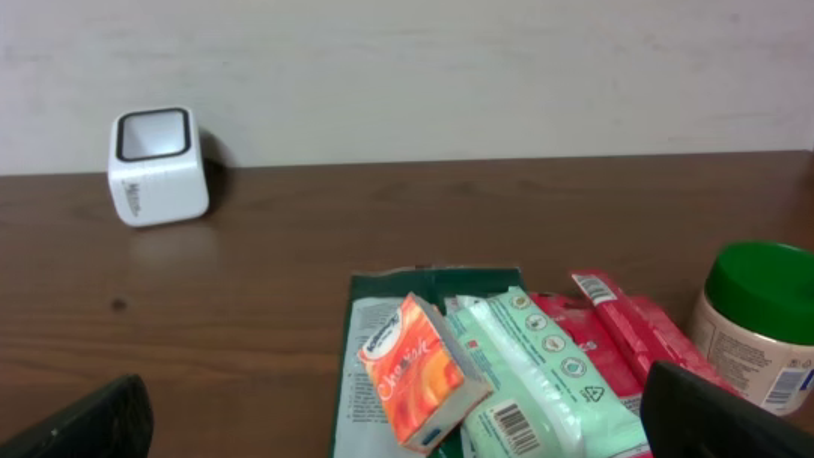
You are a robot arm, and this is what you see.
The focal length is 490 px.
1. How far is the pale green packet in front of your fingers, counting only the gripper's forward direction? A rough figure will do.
I'd say 11 cm.
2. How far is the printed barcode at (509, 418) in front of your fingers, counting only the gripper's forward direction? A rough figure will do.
I'd say 11 cm.
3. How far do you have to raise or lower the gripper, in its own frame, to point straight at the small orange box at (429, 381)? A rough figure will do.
Shift 10 cm down.
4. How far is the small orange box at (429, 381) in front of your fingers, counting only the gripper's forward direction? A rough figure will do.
I'd say 12 cm.
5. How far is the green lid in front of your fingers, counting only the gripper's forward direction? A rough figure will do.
I'd say 15 cm.
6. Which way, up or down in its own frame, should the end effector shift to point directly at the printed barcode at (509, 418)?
It's down in the gripper's frame.
